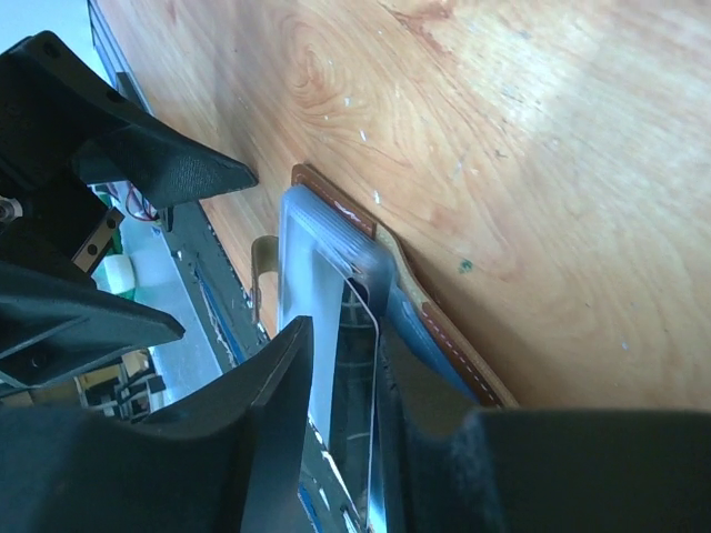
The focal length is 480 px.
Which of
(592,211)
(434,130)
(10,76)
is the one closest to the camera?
(592,211)

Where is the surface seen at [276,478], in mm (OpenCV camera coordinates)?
(-15, 41, 93)

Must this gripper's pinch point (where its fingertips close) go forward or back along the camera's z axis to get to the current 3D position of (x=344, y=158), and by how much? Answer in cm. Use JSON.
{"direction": "forward", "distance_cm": 2.4}

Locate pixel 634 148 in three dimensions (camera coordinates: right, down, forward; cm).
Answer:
(5.1, -2.2, 8.7)

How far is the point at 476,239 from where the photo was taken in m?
0.126

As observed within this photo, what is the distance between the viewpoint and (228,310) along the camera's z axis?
0.357 meters

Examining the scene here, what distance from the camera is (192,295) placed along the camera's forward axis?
0.440 metres

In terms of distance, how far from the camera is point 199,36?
283 mm

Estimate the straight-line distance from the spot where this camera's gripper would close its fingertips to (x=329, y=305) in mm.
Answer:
15

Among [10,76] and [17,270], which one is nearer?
[17,270]

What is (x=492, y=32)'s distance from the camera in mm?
108

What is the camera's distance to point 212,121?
0.295 metres

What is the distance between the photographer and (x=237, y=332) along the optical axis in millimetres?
347

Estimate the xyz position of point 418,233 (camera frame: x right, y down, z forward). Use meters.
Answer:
(0.019, -0.010, 0.146)

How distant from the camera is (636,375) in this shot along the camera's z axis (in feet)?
0.314

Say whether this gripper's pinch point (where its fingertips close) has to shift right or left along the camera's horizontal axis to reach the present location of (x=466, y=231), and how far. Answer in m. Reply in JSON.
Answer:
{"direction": "right", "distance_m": 0.034}

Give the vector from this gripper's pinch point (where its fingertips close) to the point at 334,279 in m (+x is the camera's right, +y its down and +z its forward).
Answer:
(-0.002, -0.015, 0.007)

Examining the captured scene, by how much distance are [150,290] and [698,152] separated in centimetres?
70.8

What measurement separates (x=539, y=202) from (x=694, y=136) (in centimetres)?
3.3

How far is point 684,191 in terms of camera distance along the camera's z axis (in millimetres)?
81

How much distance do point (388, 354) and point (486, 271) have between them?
3.7cm

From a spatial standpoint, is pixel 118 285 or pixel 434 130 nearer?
pixel 434 130

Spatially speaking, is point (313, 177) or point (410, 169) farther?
point (313, 177)

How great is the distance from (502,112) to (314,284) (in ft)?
0.287

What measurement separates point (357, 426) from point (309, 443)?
12.1 cm

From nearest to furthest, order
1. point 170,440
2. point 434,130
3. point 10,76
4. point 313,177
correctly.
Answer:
point 170,440 < point 434,130 < point 313,177 < point 10,76

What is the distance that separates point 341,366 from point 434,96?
9.0 centimetres
